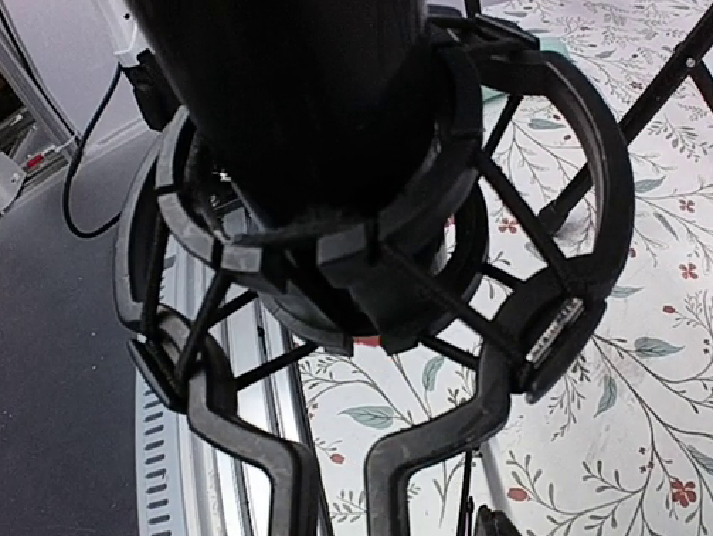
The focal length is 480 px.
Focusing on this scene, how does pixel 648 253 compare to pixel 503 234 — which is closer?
pixel 648 253

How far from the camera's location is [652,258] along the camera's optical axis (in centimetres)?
28.1

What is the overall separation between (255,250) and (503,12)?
2.035 feet

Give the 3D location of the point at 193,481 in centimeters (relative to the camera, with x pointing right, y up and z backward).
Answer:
(-10.7, -13.6, -27.9)

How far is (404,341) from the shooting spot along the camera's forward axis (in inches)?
3.48

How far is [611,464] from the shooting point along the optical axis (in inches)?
8.47

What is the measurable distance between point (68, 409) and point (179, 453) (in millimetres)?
135

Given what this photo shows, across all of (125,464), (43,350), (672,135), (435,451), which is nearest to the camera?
(435,451)

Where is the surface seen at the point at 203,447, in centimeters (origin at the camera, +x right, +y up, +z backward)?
(-10.2, -11.6, -29.2)

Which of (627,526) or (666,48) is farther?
(666,48)

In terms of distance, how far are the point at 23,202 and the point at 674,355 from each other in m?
0.839

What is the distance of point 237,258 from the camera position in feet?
0.225

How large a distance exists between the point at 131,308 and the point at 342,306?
0.122 ft

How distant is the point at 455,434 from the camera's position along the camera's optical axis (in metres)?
0.061

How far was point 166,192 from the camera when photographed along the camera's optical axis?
0.078 meters

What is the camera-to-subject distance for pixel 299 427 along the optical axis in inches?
11.26

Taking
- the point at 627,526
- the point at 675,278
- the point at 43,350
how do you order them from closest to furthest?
the point at 627,526
the point at 675,278
the point at 43,350

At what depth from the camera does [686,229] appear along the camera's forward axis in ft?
0.936

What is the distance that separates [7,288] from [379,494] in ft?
2.049

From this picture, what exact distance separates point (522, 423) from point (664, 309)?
0.117 meters

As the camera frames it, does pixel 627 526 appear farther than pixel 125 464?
No

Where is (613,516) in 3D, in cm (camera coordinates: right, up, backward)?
(12.9, -12.6, -19.9)

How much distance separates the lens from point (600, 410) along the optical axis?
23.5 cm
